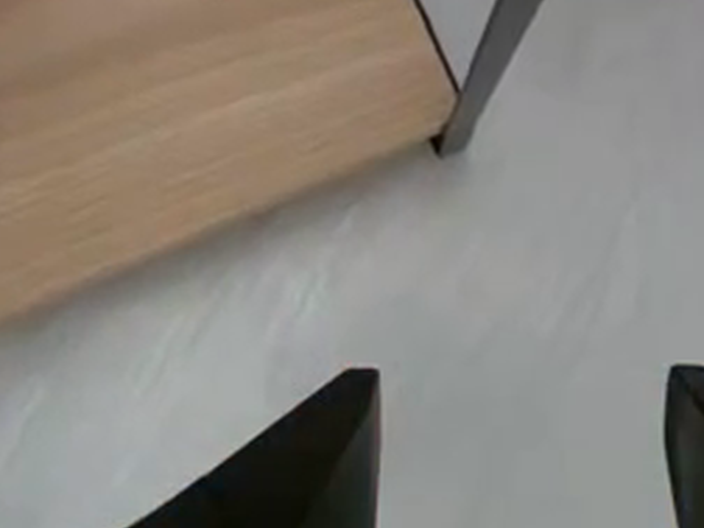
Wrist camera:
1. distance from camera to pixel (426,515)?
About 31.4 cm.
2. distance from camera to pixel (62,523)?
About 31.8 cm.
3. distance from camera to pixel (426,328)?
About 31.7 cm.
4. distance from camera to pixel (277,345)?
About 31.8 cm.
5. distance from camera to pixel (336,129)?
About 27.3 cm.
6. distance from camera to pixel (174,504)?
About 7.3 cm.
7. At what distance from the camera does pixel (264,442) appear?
About 8.4 cm.
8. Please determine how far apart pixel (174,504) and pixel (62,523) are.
About 26.8 cm.
